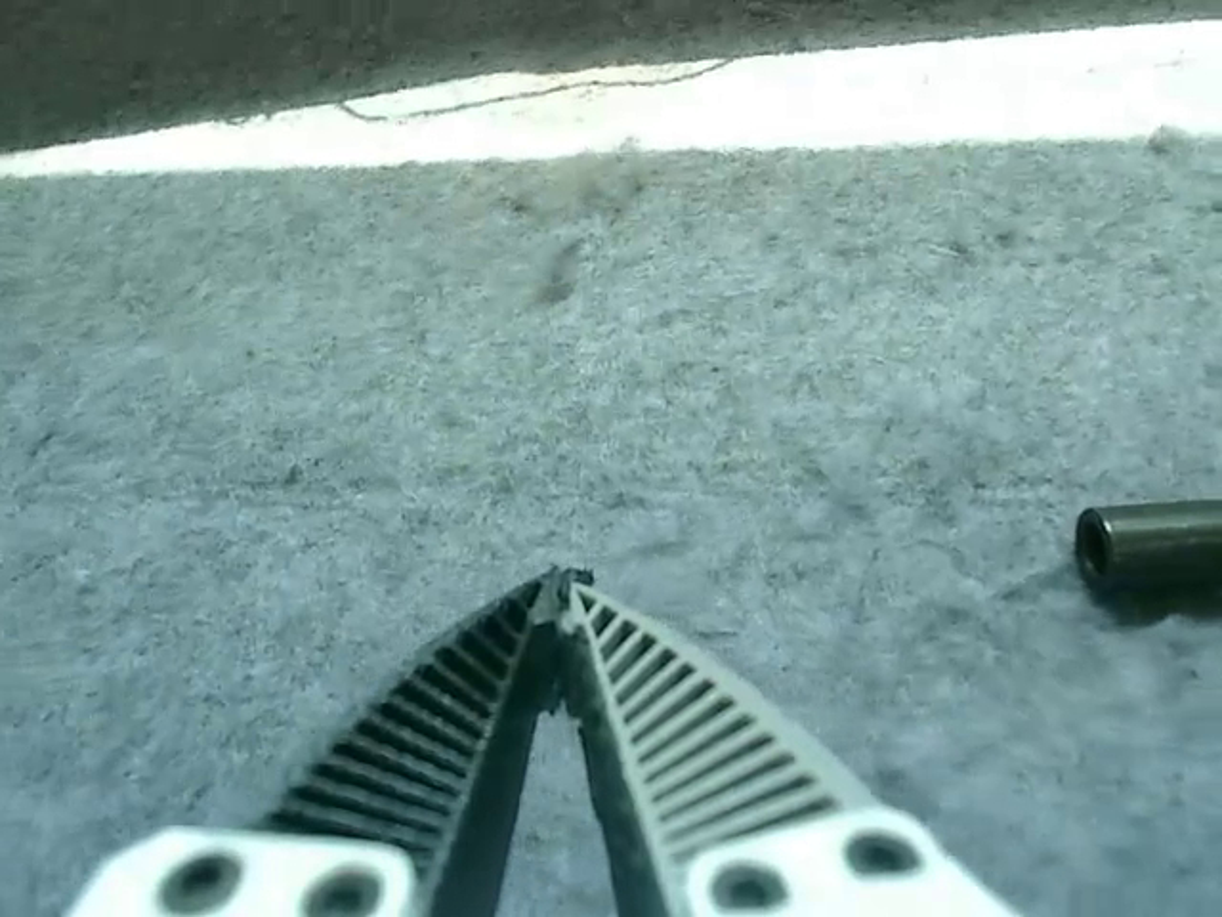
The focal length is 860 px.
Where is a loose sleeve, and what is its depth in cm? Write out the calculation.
Location: (1150, 545)
Opposite edges: (1146, 503), (1152, 598)
Span in pixels = sqrt((1152 - 1146)^2 + (598 - 503)^2) = 95 px
Real span: about 2.1 cm
Distance = focal length * real span / span in pixels = 860 * 2.1 / 95 = 19.0 cm
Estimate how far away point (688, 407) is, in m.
0.235
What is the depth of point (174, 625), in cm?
22.5
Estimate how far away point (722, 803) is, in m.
0.086
